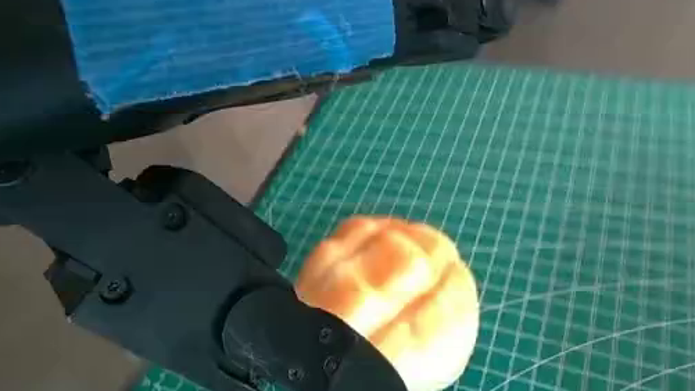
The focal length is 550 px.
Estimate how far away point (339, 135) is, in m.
0.34
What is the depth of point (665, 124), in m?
0.30
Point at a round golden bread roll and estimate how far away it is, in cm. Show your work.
Pixel: (390, 276)
Edges: (334, 233), (471, 354)
Size in pixels = sqrt((471 - 334)**2 + (354 - 233)**2) = 183 px
Real size ~ 7.3 cm
Depth = focal length * real size / size in pixels = 550 * 7.3 / 183 = 21.9 cm
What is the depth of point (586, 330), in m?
0.23
